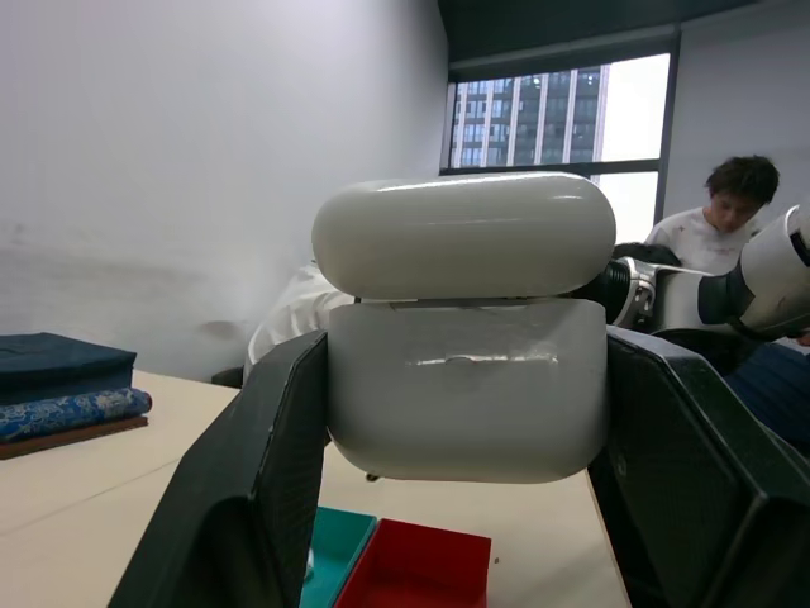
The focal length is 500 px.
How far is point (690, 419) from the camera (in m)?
0.065
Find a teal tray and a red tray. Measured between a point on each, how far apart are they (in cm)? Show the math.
Teal tray: at (342, 535), depth ≈ 33.0 cm
Red tray: at (411, 566), depth ≈ 32.2 cm
Offset across the image ≈ 4.9 cm
Depth offset = 33.0 - 32.2 = 0.8 cm
Distance = √(offset across the image² + depth offset²) = √(4.9² + 0.8²) = 5.0 cm
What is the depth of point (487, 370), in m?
0.087
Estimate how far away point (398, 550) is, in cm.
32.3
